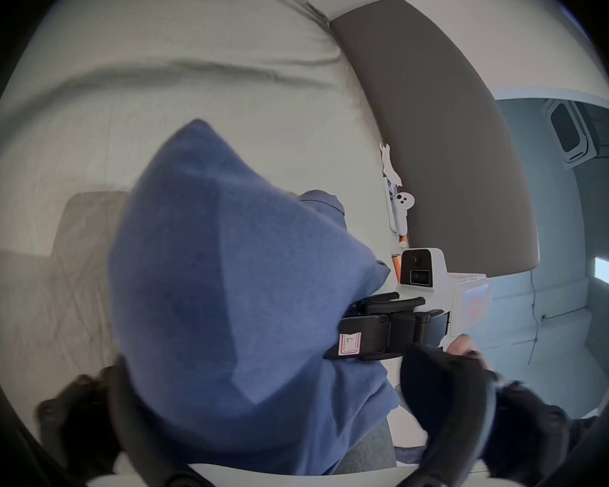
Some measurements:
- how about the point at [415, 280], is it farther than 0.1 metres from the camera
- yes
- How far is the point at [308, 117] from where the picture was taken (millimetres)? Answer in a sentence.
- Relative to the camera, the point at [308, 117] sits at a depth of 212 millimetres.
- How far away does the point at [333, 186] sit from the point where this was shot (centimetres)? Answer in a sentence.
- The point at [333, 186] appears at a camera distance of 23.1 centimetres.
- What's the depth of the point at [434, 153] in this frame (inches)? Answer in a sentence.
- From the lens, the point at [434, 153] is about 20.3 inches away.
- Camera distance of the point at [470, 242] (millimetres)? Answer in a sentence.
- The camera sees the point at [470, 242] at a depth of 476 millimetres.
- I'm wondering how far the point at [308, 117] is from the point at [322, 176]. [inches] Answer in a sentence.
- In the real scene, the point at [322, 176] and the point at [308, 117] are separated by 3.2 inches, point to point.
